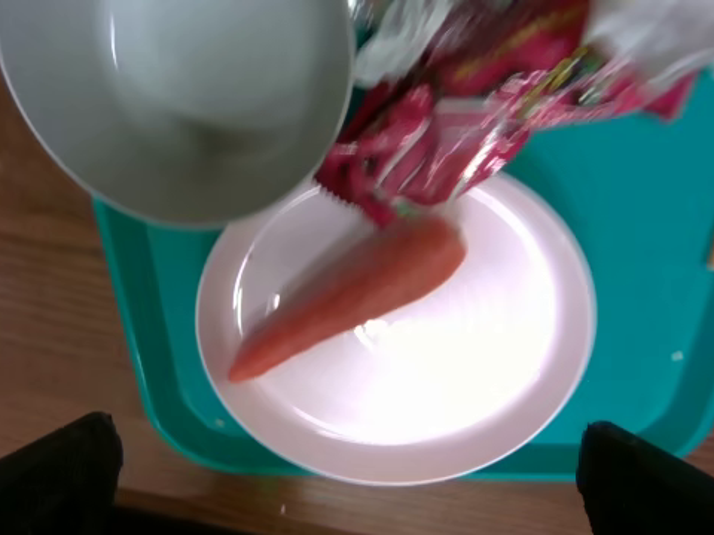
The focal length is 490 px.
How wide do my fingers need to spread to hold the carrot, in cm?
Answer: About 3.1 cm
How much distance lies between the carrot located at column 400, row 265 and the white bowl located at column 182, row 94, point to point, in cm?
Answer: About 11.6 cm
